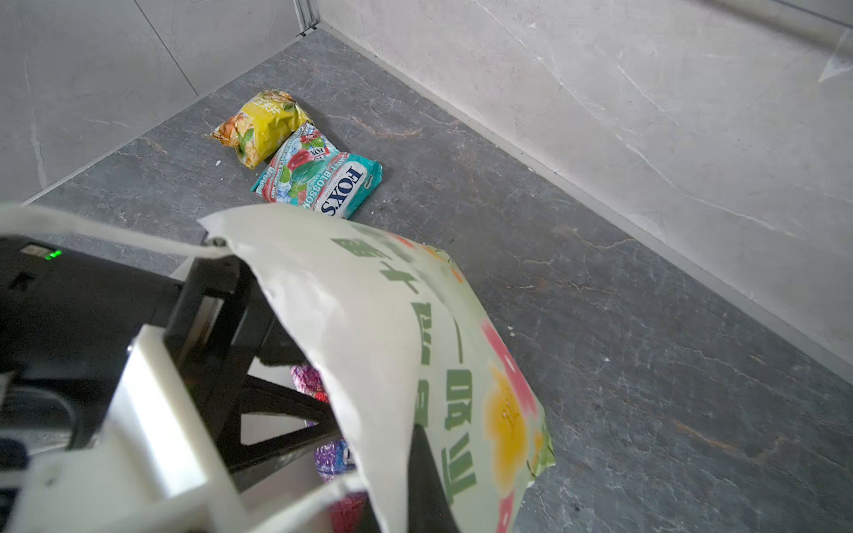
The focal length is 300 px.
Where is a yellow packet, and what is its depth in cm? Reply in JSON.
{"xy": [261, 124], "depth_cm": 42.3}
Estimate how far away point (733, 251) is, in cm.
35.1
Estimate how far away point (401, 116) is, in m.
0.49
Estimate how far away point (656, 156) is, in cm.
34.6
